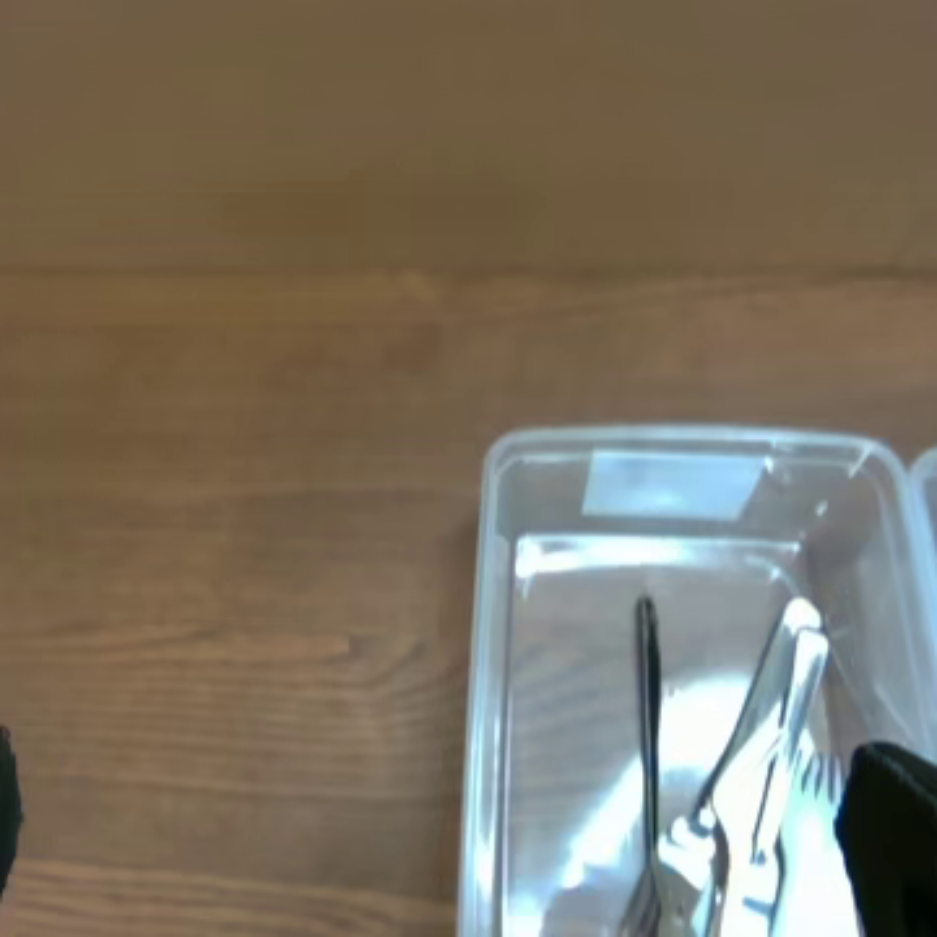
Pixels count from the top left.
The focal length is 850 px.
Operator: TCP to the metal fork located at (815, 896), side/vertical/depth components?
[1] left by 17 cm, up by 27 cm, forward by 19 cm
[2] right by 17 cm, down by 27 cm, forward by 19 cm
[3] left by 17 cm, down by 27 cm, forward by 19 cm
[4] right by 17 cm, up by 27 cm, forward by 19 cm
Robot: 2
